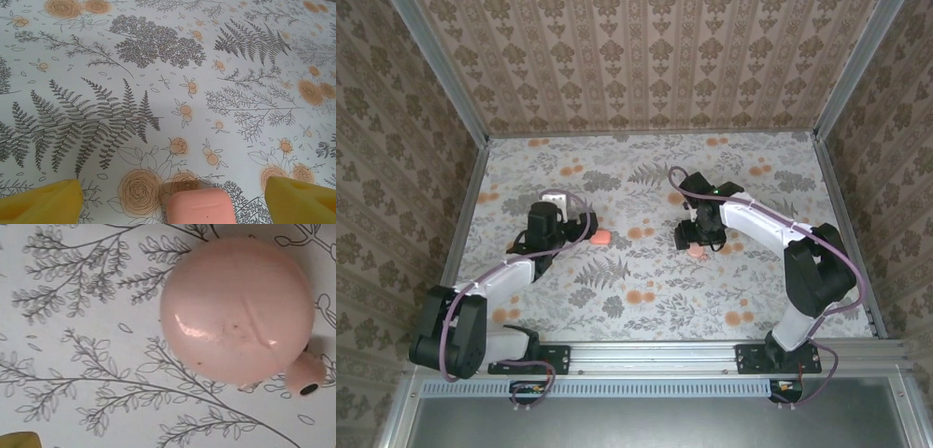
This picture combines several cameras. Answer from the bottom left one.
Teleop here, how wide is the pale pink round disc at pixel x=238, y=309 so I can set the jaws? Report lengths in centimeters.
Answer:
Roughly 5 cm
Estimate the camera's range to the pale pink round disc at pixel x=238, y=309. Report lengths in centimeters.
Answer:
Roughly 13 cm
